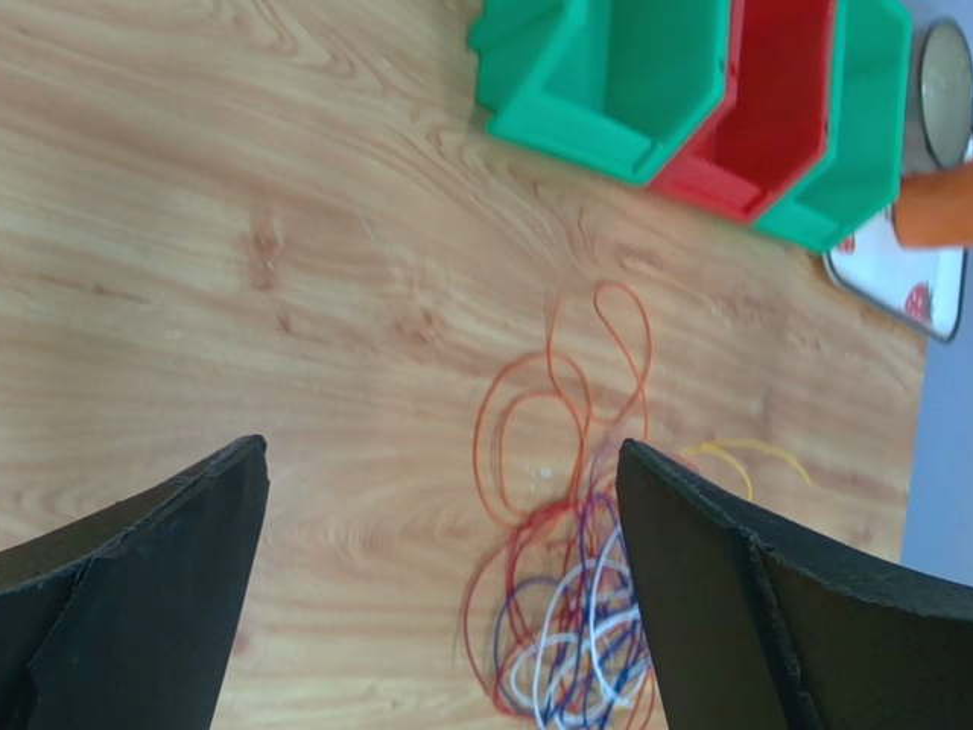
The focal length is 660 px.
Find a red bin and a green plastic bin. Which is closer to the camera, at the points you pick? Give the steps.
Red bin: pixel (751, 151), depth ≈ 45.7 cm
Green plastic bin: pixel (602, 69), depth ≈ 40.8 cm
Compare the depths: 40.8 < 45.7
Answer: green plastic bin
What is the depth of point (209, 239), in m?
0.275
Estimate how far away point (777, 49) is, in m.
0.448
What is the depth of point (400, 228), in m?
0.331
